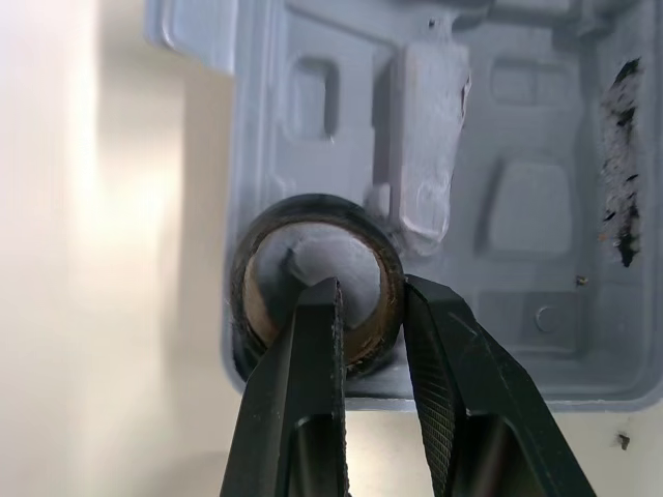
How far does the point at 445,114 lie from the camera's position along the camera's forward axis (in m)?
0.103

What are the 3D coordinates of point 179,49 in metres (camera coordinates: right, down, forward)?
(-0.035, -0.045, 0.091)

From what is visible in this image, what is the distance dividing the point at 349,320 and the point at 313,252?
0.061 feet

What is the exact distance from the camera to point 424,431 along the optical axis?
0.076 meters

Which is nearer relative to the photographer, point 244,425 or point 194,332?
point 244,425

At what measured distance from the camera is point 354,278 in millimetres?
98

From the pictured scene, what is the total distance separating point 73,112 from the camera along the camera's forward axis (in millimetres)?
107

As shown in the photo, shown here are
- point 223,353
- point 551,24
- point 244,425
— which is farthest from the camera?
point 551,24

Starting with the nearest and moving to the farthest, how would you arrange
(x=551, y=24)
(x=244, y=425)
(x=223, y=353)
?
(x=244, y=425) < (x=223, y=353) < (x=551, y=24)

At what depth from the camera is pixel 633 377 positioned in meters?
0.108

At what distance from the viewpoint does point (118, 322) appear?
0.106 m

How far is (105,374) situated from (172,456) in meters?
0.028

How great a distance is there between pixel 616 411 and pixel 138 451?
0.125 m

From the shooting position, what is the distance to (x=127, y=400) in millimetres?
106

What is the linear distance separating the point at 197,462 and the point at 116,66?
10.7cm

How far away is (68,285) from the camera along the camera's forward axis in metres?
0.106

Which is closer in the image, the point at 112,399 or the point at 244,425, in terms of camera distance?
the point at 244,425

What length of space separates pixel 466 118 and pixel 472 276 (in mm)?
46

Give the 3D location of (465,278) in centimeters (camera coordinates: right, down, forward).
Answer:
(3.7, 0.8, 11.4)

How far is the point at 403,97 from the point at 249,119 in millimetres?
40

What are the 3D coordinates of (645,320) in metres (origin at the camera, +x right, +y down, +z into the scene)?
(0.081, 0.019, 0.106)

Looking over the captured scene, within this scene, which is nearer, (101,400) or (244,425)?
(244,425)

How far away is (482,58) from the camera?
0.388 feet
